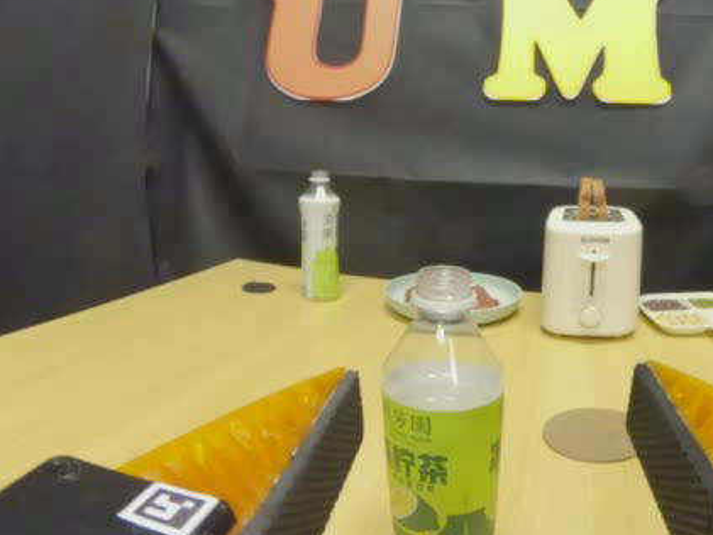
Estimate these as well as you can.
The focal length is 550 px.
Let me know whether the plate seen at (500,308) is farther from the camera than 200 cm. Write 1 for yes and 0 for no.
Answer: 0
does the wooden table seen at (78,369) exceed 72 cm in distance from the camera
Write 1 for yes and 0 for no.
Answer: 0
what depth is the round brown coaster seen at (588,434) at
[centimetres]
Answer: 41.3
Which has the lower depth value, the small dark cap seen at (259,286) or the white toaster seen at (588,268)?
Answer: white toaster
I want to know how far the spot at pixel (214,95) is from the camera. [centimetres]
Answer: 98.9
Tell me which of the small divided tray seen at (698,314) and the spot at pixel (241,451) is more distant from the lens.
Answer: small divided tray seen at (698,314)
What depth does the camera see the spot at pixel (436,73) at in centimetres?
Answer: 91.7
